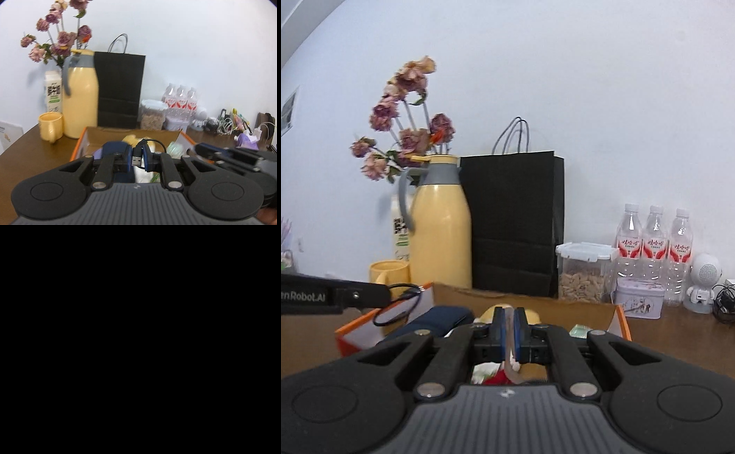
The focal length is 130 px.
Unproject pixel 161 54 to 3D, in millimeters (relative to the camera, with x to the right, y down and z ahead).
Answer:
(120, -310, 598)

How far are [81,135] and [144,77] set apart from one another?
0.434 m

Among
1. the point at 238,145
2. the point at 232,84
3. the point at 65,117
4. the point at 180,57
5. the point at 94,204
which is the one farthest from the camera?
the point at 232,84

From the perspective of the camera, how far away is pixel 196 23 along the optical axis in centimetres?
53.9

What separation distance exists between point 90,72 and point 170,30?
0.474 metres

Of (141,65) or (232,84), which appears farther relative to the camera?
(232,84)

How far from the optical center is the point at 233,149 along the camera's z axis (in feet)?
0.508

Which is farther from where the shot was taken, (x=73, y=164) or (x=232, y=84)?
(x=232, y=84)

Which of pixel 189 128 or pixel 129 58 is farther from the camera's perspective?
pixel 189 128

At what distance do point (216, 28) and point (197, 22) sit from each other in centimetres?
14.2

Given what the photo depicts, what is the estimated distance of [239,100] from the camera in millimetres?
708

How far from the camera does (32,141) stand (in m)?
0.339

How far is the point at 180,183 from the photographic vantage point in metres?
0.061

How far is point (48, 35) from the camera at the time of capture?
1.637 feet

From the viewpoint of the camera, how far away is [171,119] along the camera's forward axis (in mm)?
596

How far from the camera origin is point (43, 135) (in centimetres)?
36.2

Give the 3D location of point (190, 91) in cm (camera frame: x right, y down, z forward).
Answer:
(28.5, -12.8, 65.1)

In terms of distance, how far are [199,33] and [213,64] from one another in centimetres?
20.1

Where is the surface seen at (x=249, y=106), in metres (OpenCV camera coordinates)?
(0.867, -0.074, 0.729)

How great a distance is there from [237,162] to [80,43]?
51.5 cm

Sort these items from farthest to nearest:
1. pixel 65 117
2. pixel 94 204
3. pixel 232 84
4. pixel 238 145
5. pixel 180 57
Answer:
pixel 232 84
pixel 180 57
pixel 238 145
pixel 65 117
pixel 94 204

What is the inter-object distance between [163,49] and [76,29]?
47.5 centimetres

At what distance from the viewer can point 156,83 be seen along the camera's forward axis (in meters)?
0.645
